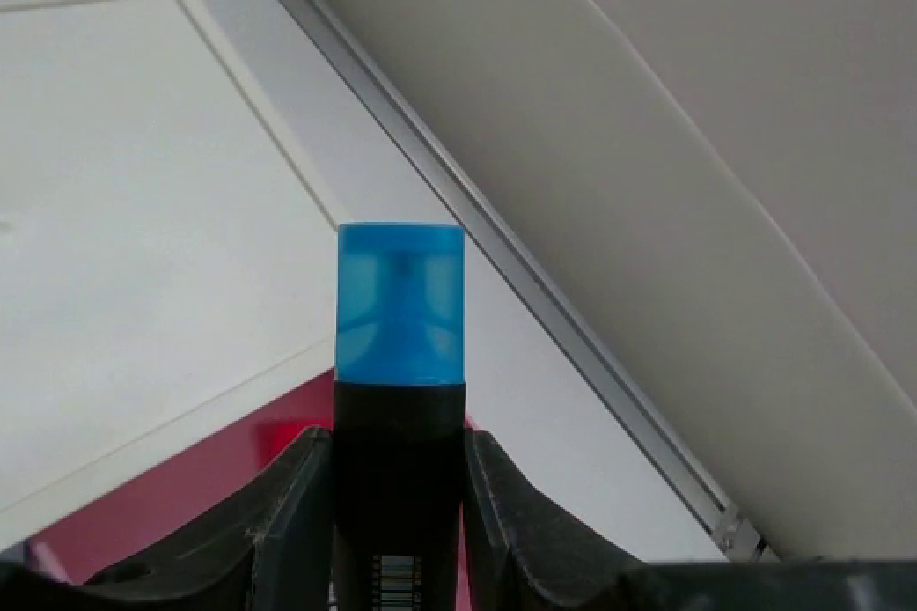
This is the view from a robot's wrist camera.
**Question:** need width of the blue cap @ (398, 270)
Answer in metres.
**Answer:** 0.023

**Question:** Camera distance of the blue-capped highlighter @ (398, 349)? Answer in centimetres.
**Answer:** 12.3

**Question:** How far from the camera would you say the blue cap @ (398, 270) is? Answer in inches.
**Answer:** 4.8

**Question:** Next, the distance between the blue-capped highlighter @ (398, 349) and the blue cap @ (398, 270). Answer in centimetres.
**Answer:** 1.4

